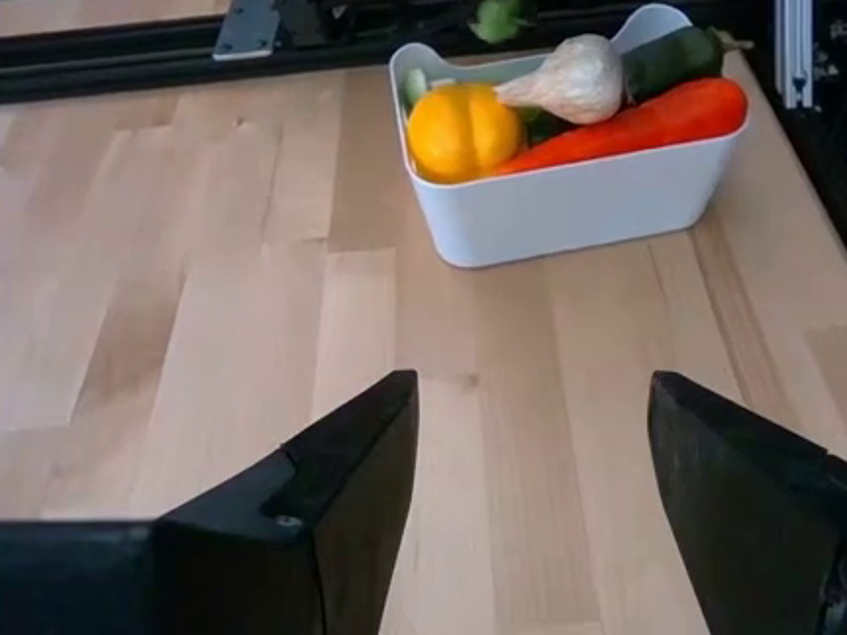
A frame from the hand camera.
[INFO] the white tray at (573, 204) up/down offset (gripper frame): down: 2 cm
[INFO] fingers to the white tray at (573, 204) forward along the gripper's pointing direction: 26 cm
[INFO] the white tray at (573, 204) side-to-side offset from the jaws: right: 4 cm
